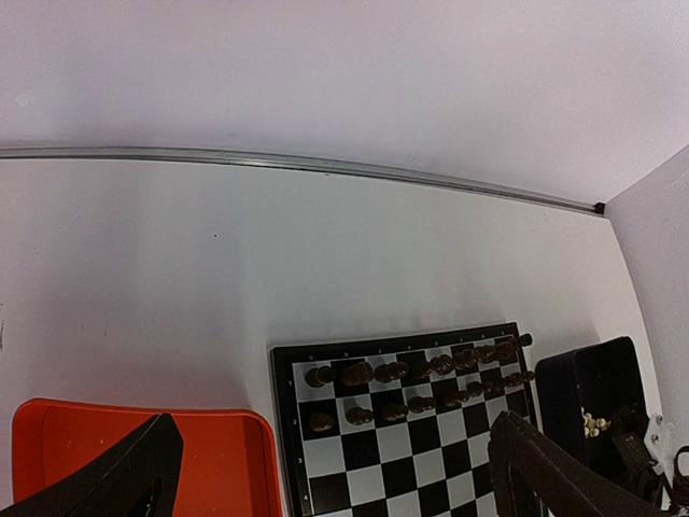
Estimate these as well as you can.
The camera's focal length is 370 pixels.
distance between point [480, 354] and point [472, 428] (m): 0.085
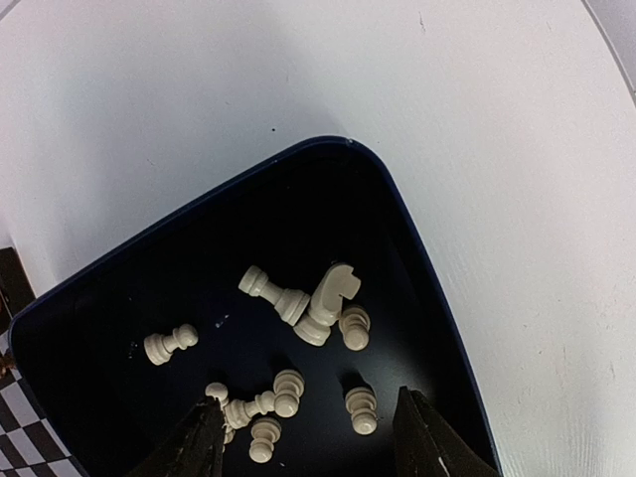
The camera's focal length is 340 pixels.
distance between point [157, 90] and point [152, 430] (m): 0.198
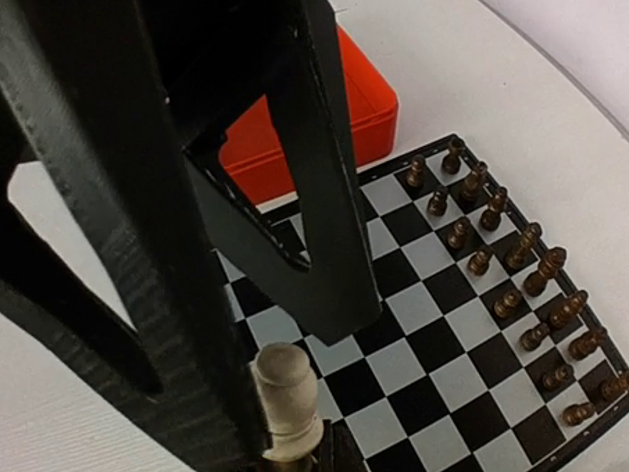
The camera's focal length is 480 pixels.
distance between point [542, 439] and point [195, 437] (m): 0.301
